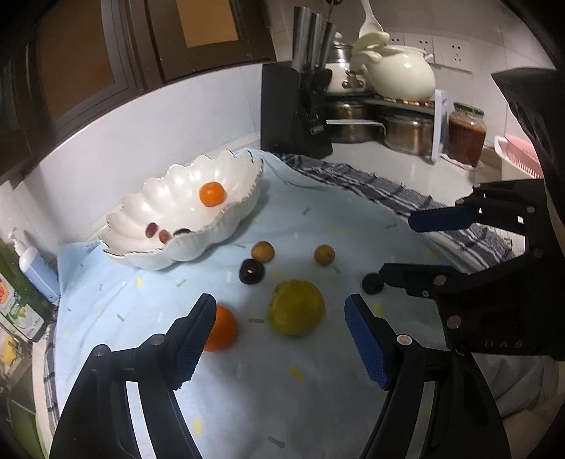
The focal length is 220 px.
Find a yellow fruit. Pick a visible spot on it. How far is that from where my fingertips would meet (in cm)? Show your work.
Where the fingertips would meet: pixel (279, 296), depth ≈ 13.1 cm
Yellow fruit: pixel (297, 308), depth ≈ 15.6 cm
Ahead = object depth - fingertip depth = 15.6 - 13.1 = 2.5 cm
Right of the fingertips ≈ 1.3 cm
Down from the fingertips ≈ 1.6 cm
Total distance = √(ahead² + right² + down²) = √(2.5² + 1.3² + 1.6²) = 3.2 cm
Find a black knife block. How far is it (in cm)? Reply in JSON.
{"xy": [293, 120], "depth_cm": 37.6}
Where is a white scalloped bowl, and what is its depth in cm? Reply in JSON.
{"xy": [167, 201], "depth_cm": 38.1}
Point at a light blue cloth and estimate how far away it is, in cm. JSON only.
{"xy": [304, 392], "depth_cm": 13.4}
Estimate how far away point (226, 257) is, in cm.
26.0
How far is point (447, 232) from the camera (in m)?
0.220
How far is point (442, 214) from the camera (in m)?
0.125
